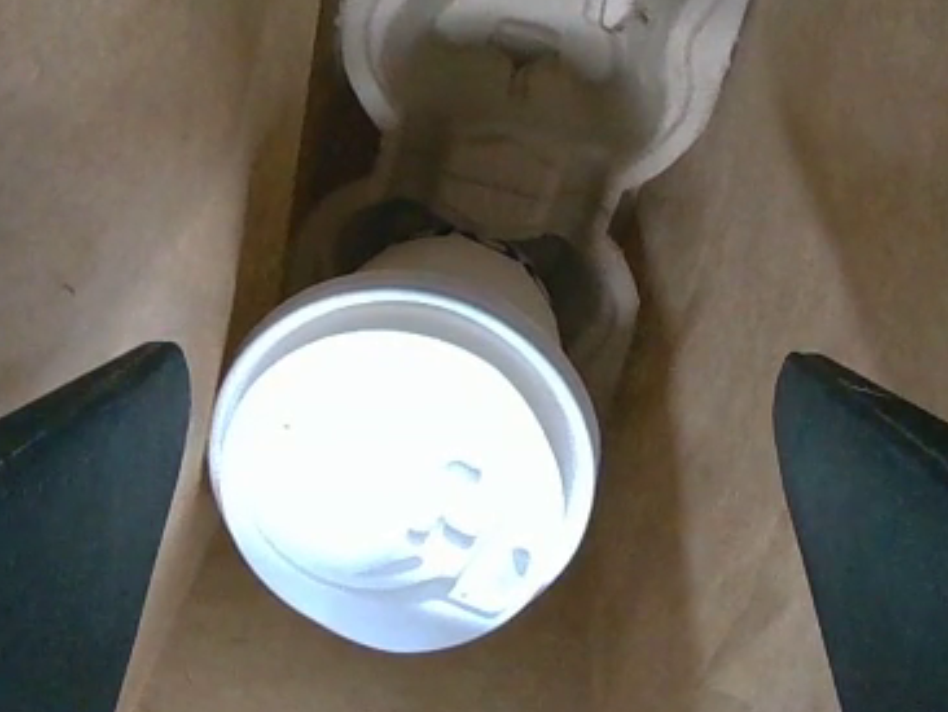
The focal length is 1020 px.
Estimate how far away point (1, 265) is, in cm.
13.2
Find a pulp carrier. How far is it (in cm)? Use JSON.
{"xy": [545, 63], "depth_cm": 29.7}
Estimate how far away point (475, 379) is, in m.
0.21
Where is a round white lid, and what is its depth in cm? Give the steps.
Location: (402, 464)
Opposite edges: (323, 283), (496, 628)
Span in pixels = √((496 - 323)² + (628 - 283)²) = 386 px
Physical span ≈ 8.4 cm
Depth = focal length · physical span / span in pixels = 1020 · 8.4 / 386 = 22.2 cm
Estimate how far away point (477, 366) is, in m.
0.21
